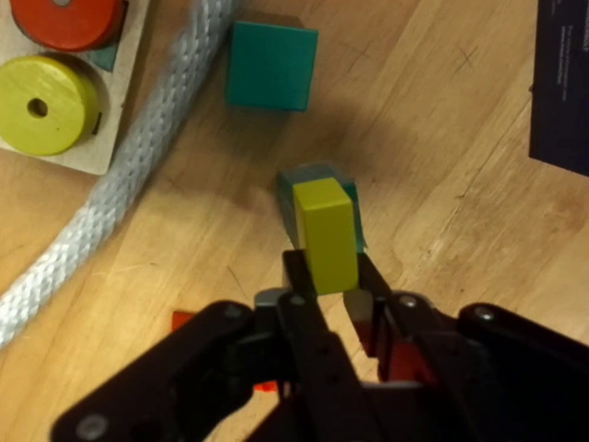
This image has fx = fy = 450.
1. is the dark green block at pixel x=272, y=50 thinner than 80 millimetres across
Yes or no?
Yes.
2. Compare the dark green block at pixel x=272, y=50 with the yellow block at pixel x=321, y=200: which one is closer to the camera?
The yellow block.
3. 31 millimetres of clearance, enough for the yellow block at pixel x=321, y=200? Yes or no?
Yes.
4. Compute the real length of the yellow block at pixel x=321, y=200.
40 millimetres.
